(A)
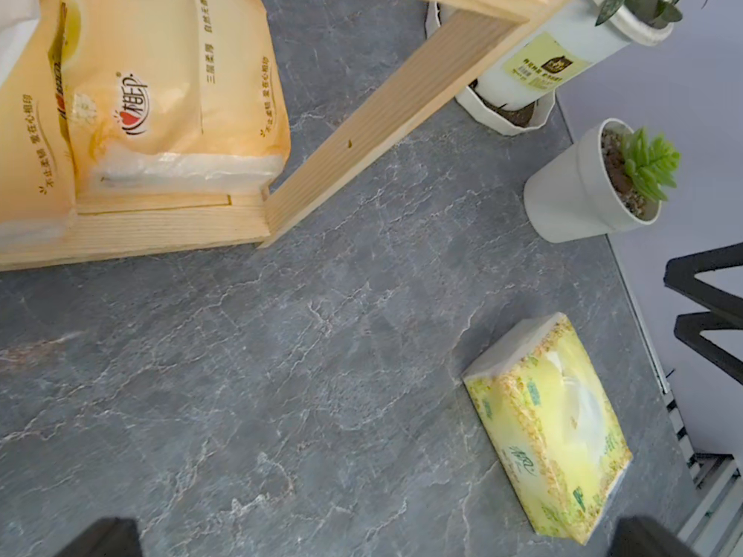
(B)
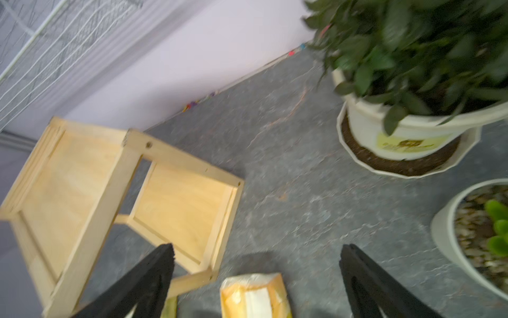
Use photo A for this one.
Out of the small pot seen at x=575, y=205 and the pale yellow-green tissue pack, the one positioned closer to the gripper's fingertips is the pale yellow-green tissue pack.
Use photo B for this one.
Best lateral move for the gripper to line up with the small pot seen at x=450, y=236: right.
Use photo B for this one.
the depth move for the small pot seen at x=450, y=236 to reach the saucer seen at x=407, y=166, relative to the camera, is farther
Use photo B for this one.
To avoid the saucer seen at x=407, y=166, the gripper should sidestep left.
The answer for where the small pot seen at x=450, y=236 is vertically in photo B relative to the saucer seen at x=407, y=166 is down.
